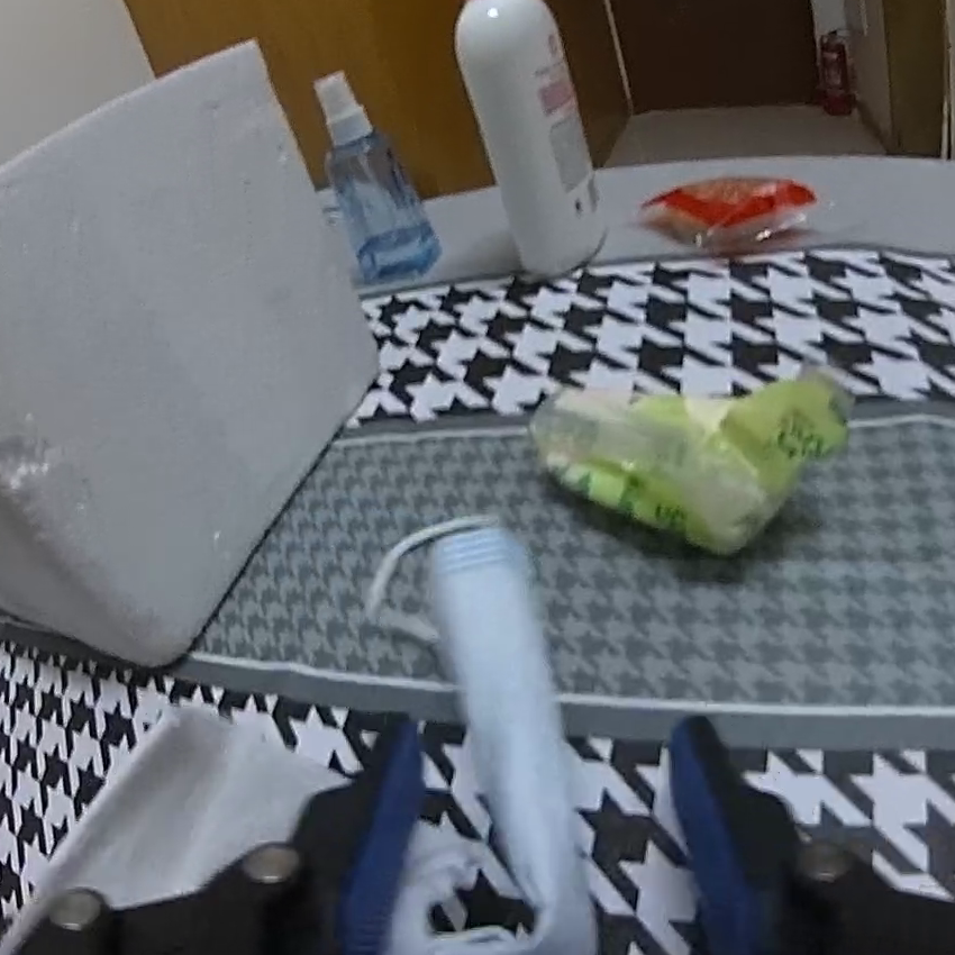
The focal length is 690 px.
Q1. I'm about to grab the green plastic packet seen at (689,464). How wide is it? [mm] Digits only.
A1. 40

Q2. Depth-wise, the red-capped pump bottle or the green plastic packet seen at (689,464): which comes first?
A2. green plastic packet

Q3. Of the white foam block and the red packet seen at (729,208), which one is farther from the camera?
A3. red packet

